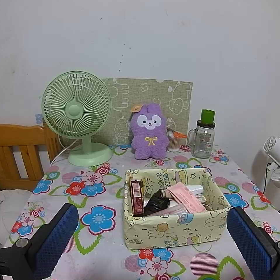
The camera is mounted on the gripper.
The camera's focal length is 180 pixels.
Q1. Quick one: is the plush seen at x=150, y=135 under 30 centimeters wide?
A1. yep

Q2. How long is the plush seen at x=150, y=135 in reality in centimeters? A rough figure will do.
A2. Best guess, 22 centimeters.

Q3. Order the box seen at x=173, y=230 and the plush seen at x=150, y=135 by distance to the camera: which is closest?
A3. The box is closer to the camera.

